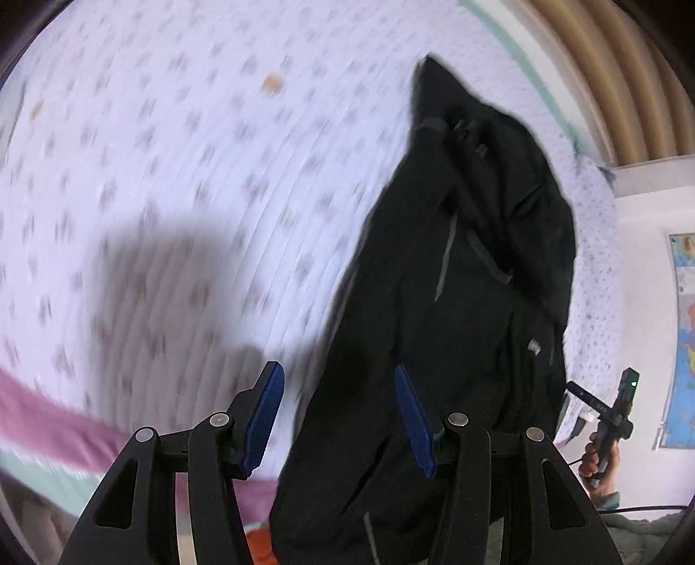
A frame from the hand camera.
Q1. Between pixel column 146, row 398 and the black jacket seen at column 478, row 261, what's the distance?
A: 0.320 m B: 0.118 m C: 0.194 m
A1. A

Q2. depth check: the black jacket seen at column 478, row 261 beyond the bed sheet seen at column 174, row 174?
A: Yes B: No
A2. A

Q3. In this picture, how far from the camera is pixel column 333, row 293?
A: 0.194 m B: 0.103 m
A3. A

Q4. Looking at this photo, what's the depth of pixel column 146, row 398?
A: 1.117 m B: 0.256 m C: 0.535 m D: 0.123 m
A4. D

